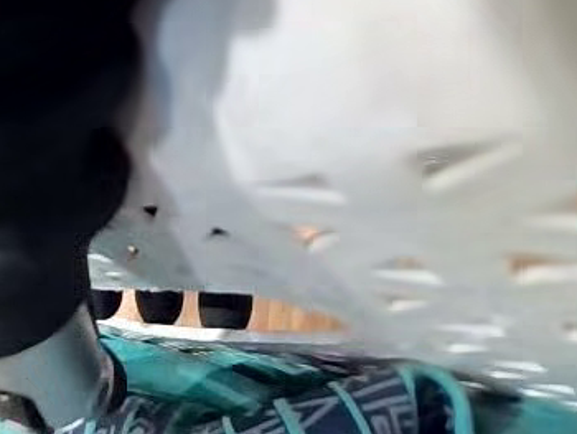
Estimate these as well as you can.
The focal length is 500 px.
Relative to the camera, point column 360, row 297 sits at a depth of 0.102 metres.
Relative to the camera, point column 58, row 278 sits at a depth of 0.063 metres.
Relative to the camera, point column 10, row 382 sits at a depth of 0.071 metres.
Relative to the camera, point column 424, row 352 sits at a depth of 0.121 metres.
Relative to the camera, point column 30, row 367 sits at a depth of 0.071 metres.
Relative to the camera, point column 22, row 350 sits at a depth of 0.067 metres.
